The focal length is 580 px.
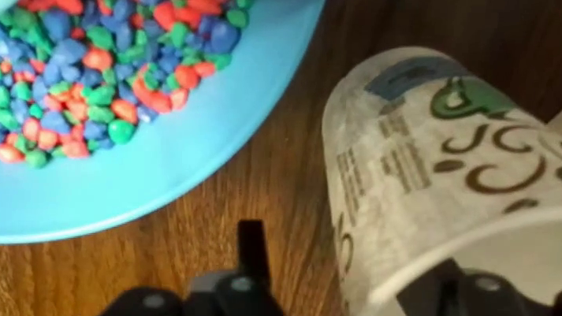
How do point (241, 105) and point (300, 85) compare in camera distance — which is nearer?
point (241, 105)

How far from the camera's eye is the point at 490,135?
5.99 inches

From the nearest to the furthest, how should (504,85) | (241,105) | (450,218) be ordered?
1. (450,218)
2. (241,105)
3. (504,85)

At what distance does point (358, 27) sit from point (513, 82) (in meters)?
0.068

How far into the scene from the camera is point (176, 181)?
0.163m

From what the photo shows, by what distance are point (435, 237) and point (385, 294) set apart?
0.016m

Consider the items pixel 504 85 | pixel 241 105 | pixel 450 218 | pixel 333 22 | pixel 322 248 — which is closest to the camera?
pixel 450 218

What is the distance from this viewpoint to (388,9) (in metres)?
0.211

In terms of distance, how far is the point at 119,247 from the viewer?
0.255 meters

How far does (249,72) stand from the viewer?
0.157 metres

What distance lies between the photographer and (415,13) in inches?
8.40

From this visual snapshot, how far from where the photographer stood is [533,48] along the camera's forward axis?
0.748ft

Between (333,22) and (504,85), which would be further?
(504,85)

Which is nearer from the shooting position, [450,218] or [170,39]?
[450,218]

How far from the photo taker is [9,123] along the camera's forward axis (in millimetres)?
173

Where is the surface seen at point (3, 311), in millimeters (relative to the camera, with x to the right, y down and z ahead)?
(-136, 75, 268)

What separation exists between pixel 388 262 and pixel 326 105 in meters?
0.106

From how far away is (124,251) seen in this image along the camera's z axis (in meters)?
0.257

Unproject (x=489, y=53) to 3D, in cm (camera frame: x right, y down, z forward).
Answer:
(7.6, -3.8, 22.7)

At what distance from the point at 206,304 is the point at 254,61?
6.7 cm

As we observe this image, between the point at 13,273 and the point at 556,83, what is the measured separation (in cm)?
24.5

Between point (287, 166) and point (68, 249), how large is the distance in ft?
0.348

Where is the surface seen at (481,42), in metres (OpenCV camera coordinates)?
(0.073, -0.042, 0.224)
